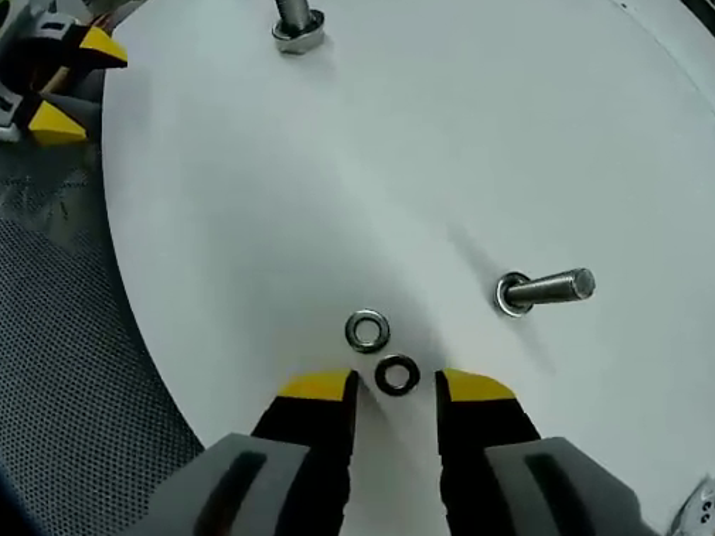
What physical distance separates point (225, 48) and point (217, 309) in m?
0.20

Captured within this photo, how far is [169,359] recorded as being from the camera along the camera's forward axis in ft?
0.46

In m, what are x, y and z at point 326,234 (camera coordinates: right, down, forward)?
(-0.015, -0.016, 0.140)

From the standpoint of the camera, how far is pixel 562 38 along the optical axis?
5.61 inches

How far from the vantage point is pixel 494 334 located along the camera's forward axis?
4.88 inches

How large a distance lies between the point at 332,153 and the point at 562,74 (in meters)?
0.17

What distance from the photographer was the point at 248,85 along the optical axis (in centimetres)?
16.2

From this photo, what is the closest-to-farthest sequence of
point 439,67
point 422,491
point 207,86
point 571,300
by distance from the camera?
1. point 571,300
2. point 422,491
3. point 439,67
4. point 207,86

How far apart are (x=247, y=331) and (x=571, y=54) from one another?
0.29 meters

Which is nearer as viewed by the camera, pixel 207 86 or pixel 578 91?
pixel 578 91

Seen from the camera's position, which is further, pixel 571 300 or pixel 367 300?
pixel 367 300

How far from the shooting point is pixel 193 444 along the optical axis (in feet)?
0.44

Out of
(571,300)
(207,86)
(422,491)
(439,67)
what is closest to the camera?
(571,300)

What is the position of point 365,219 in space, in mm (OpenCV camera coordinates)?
(4, -23, 138)

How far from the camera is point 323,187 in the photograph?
0.470ft

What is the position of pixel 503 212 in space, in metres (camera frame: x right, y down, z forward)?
(0.071, -0.026, 0.131)

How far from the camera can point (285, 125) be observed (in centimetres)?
15.2

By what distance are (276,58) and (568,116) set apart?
0.20 metres

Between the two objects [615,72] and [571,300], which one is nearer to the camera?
[571,300]

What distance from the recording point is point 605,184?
125mm

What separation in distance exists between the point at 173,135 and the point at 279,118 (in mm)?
86

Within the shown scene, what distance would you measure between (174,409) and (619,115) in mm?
353

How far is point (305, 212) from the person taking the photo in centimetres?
14.2
